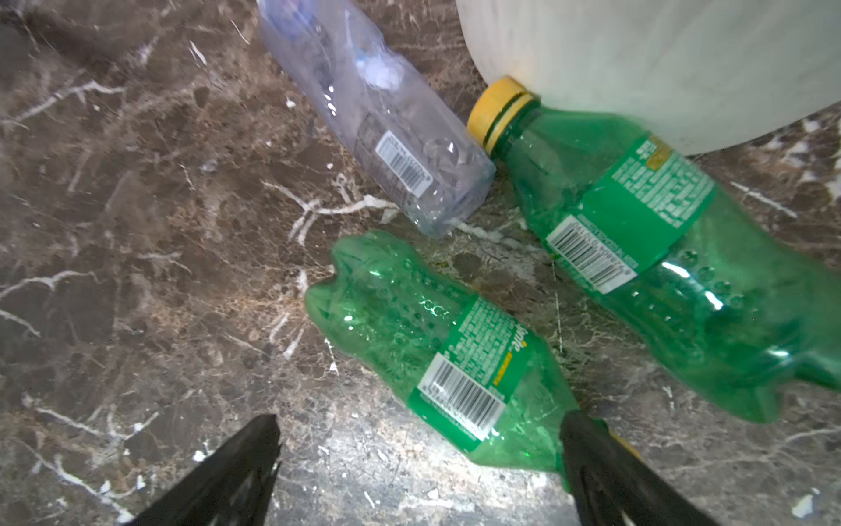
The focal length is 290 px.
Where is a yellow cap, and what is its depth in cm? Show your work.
Pixel: (492, 114)
Opposite edges: (479, 98), (509, 122)
Span in pixels = √((509 − 479)² + (122 − 98)²) = 38 px
Actual span ≈ 1.8 cm
Distance = focal length × actual span / span in pixels = 290 × 1.8 / 38 = 13.7 cm
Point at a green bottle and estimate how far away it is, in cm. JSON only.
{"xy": [731, 303], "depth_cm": 9.9}
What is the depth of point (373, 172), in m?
0.146
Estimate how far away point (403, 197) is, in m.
0.138
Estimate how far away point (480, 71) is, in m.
0.174
